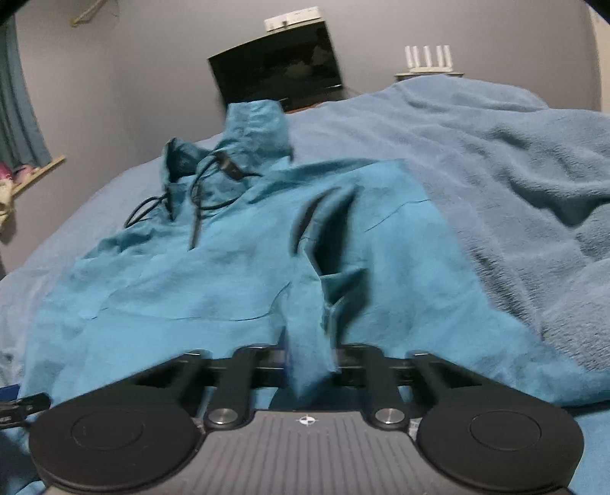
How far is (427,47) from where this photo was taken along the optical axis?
4.132 ft

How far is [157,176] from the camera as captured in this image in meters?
0.79

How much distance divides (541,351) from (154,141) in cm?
266.2

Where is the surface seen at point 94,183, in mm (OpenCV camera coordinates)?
(-1722, -691, 1767)

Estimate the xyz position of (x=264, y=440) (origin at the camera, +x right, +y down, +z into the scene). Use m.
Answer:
(-0.009, 0.036, 0.051)

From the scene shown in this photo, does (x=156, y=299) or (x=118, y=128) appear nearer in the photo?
(x=156, y=299)

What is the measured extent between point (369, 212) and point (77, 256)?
62.8cm

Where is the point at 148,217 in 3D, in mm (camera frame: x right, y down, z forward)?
(-287, -93, 455)

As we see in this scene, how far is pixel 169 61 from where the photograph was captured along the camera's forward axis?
1.56 metres

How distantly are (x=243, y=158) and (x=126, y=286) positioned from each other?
0.936 ft

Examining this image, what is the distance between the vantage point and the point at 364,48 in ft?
4.49

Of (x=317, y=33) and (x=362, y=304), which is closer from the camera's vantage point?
(x=362, y=304)

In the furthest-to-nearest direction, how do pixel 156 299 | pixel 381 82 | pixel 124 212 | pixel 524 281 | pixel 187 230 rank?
1. pixel 381 82
2. pixel 124 212
3. pixel 187 230
4. pixel 156 299
5. pixel 524 281

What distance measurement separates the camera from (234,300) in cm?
28.8

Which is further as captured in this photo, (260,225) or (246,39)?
(246,39)

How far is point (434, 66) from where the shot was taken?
1.34 m

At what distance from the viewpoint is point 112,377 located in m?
0.25

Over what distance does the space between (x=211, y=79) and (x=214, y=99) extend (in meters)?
0.17

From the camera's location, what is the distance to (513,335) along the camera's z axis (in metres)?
0.16

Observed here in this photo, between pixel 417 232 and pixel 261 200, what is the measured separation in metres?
0.25

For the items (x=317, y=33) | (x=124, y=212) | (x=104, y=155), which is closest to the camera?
(x=124, y=212)

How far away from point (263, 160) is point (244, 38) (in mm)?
1691

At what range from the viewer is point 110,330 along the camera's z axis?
0.30 meters
